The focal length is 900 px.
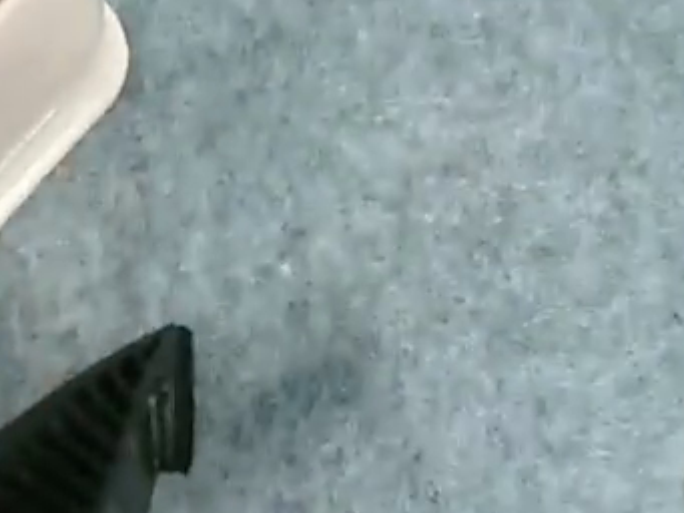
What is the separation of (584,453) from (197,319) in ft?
0.244

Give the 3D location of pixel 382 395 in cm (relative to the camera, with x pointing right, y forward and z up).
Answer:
(0.7, 16.8, -2.5)

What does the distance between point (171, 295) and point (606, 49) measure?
0.346ft

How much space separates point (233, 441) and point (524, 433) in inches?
2.09

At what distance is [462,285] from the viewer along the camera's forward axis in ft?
0.578

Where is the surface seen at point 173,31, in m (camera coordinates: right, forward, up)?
(-0.034, 0.176, 0.045)

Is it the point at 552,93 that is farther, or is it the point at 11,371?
the point at 552,93

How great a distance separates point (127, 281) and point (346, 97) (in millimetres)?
57

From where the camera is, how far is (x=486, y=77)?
188mm

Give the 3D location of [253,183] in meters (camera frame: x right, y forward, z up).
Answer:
(-0.017, 0.172, 0.014)

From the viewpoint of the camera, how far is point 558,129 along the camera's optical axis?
0.188 metres

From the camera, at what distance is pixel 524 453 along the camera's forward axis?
0.562 feet

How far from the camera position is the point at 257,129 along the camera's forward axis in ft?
0.574

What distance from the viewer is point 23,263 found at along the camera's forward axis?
0.525 feet

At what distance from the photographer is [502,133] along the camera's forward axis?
0.609ft

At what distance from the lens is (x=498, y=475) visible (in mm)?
169

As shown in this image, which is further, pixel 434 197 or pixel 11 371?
pixel 434 197

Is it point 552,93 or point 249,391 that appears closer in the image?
point 249,391

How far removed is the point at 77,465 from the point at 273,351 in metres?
0.072

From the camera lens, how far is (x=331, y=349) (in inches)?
6.62

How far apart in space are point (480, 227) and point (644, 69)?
2.07 inches
